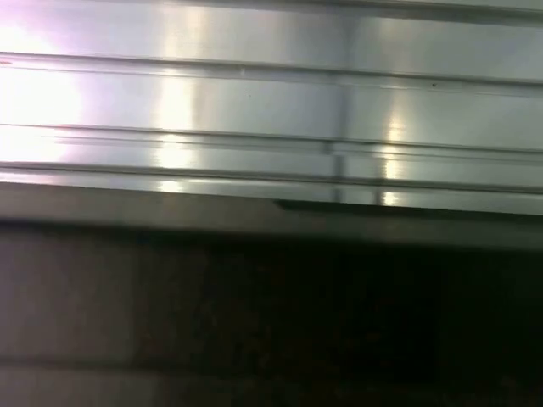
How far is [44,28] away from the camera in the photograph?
17.6 centimetres

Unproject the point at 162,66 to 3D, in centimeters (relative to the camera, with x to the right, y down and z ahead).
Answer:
(-5.9, -7.6, 18.0)

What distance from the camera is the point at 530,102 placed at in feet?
0.590

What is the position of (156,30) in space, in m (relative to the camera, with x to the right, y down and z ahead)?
(-0.062, -0.095, 0.179)

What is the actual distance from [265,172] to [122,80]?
9.2 cm

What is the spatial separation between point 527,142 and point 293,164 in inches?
5.08

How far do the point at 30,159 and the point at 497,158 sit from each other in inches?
10.15

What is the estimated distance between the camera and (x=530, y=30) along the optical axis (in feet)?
0.580

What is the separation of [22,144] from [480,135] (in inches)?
9.88

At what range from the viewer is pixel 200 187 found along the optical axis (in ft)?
0.600

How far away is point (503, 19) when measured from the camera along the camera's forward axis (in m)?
0.177

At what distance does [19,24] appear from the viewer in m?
0.175

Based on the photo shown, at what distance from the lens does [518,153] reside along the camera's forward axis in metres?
0.183

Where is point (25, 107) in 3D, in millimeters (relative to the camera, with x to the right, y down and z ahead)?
(-133, -54, 180)

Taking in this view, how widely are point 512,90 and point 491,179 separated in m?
0.049

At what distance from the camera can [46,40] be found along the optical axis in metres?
0.177

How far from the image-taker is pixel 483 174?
0.604ft

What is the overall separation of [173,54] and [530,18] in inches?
7.53
